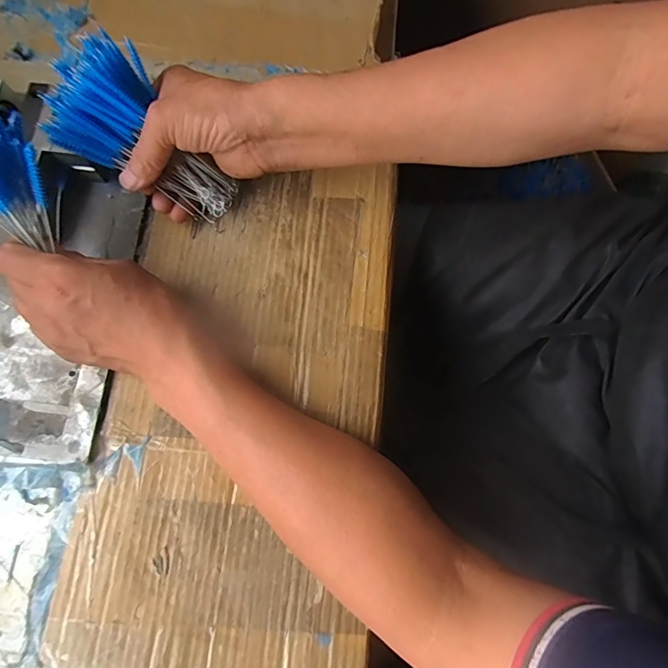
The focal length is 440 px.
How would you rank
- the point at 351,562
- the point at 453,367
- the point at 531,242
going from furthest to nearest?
the point at 453,367
the point at 531,242
the point at 351,562

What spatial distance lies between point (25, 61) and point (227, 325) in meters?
0.336

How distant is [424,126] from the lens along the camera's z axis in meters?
0.293

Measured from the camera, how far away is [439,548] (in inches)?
10.53

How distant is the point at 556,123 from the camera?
27.5 centimetres

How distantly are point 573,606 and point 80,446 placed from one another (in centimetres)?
33.3

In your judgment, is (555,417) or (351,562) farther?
(555,417)

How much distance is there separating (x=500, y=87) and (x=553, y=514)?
0.355m

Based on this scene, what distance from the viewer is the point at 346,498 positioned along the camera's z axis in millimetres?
269

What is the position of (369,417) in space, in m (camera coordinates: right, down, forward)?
(0.027, 0.065, 0.341)

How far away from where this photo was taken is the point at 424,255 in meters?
0.448

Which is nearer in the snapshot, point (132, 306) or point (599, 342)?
point (132, 306)

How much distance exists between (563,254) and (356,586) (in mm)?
343

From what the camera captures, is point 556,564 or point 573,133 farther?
point 556,564

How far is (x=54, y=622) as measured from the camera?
30.3 cm

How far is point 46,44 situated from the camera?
1.387ft

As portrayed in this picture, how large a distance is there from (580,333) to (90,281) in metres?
0.397

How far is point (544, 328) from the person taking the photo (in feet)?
1.421

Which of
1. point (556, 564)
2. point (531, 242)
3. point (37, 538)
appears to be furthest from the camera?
point (531, 242)

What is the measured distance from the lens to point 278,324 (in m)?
0.356

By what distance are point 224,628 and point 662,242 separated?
48.5cm

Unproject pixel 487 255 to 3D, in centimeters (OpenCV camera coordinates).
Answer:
(15.2, -7.7, 43.2)

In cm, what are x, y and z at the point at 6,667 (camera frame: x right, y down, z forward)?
(-22.4, 22.8, 30.0)
